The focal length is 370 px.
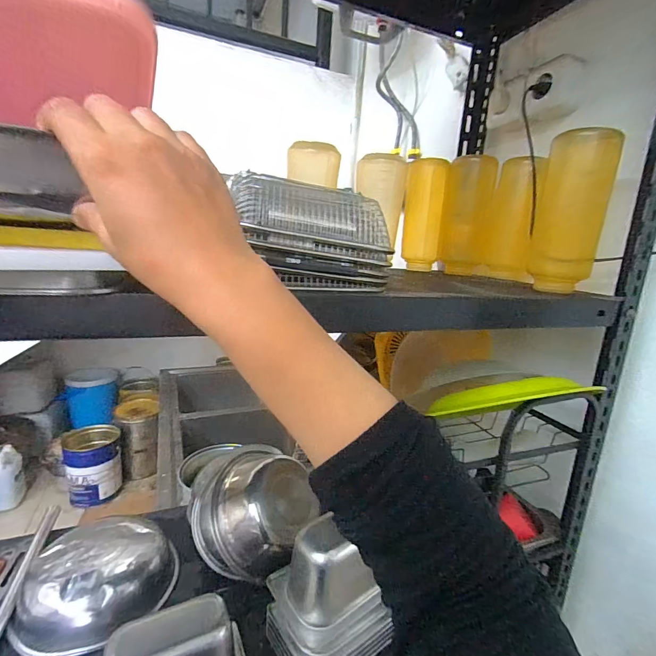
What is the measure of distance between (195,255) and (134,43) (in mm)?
194

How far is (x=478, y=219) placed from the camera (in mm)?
691

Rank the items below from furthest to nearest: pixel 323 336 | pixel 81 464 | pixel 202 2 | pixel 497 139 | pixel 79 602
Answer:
pixel 81 464
pixel 202 2
pixel 497 139
pixel 79 602
pixel 323 336

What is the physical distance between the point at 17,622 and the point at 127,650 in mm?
249

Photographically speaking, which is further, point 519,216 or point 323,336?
point 519,216

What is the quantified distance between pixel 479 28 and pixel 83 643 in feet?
4.29

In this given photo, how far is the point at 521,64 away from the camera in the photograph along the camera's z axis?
0.73 metres

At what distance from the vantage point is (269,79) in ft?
4.26

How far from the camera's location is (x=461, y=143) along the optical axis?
2.700ft

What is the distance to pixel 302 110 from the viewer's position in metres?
1.34

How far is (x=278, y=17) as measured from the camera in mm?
1329

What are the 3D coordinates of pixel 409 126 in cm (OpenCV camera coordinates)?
(23.9, -59.2, 107.9)

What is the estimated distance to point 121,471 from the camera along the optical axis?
8.106 ft

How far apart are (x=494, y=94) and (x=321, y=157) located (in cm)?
41.4

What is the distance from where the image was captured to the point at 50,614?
0.50m

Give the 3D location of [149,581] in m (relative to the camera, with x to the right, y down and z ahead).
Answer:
(-0.284, 0.404, 0.585)

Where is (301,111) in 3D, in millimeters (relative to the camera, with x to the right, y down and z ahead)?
(-98, -786, 1338)

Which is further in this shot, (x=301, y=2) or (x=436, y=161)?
(x=301, y=2)

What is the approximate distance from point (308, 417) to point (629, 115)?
0.69 meters

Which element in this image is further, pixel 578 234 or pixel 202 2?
pixel 202 2

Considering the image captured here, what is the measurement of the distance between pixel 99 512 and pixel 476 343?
100.33 inches

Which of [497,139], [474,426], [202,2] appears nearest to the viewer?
[474,426]

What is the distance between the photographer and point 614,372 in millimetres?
536
